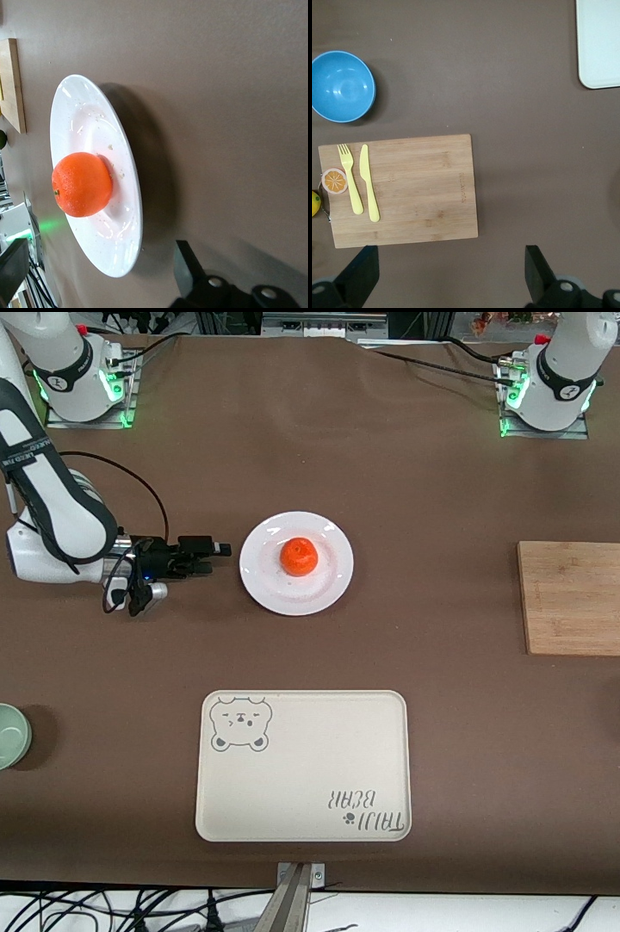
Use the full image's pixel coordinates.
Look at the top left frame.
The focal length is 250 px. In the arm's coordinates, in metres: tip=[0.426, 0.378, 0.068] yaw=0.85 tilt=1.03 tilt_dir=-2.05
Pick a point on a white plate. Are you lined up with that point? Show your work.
White plate: at (86, 122)
Where the gripper would land if lowered vertically: (185, 211)
Offset right in the image ≈ -0.158 m
Offset up in the image ≈ 0.050 m
Image right, in the arm's axes = (cos(yaw), sin(yaw)) = (cos(0.85), sin(0.85)) = (0.660, 0.751)
Image up, in the arm's axes = (-sin(yaw), cos(yaw)) = (-0.751, 0.660)
Move = offset right · image right + offset up · image up = -0.158 · (0.660, 0.751) + 0.050 · (-0.751, 0.660) = (-0.142, -0.086) m
Goal = tip + move = (0.426, 0.378) + (-0.142, -0.086) = (0.284, 0.292) m
Length of the move = √((-0.142)² + (-0.086)²) = 0.166 m
Lined up (within 0.02 m)? 0.166 ≥ 0.02, so no
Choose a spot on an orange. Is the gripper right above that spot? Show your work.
Orange: at (81, 184)
Where the gripper would land if lowered vertically: (185, 211)
Offset right in the image ≈ -0.101 m
Offset up in the image ≈ -0.003 m
Image right, in the arm's axes = (cos(yaw), sin(yaw)) = (cos(0.85), sin(0.85)) = (0.660, 0.751)
Image up, in the arm's axes = (-sin(yaw), cos(yaw)) = (-0.751, 0.660)
Move = offset right · image right + offset up · image up = -0.101 · (0.660, 0.751) + (-0.003) · (-0.751, 0.660) = (-0.064, -0.078) m
Goal = tip + move = (0.426, 0.378) + (-0.064, -0.078) = (0.362, 0.300) m
Length of the move = √((-0.064)² + (-0.078)²) = 0.101 m
Lined up (within 0.02 m)? 0.101 ≥ 0.02, so no
